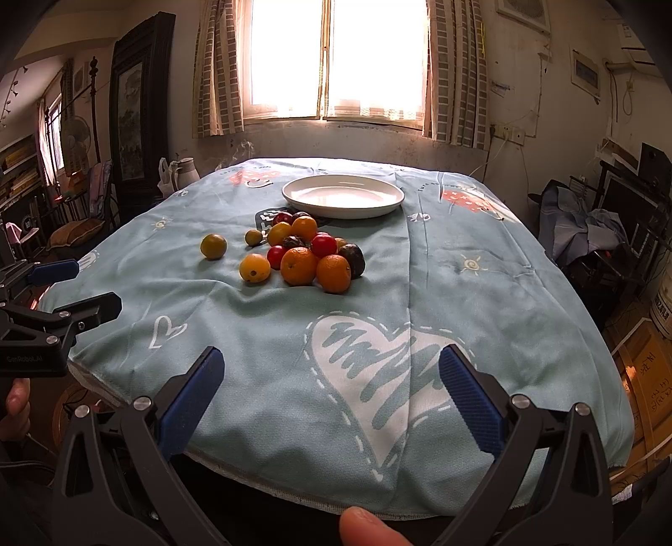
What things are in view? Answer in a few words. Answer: Table, tablecloth, plate, assorted fruit, window, curtains, gripper jaws
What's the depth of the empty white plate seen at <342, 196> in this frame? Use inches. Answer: Around 21.7 in.
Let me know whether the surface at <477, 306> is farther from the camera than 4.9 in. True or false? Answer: True.
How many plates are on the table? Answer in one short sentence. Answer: There is one plate on the table.
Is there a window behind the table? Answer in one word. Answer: Yes
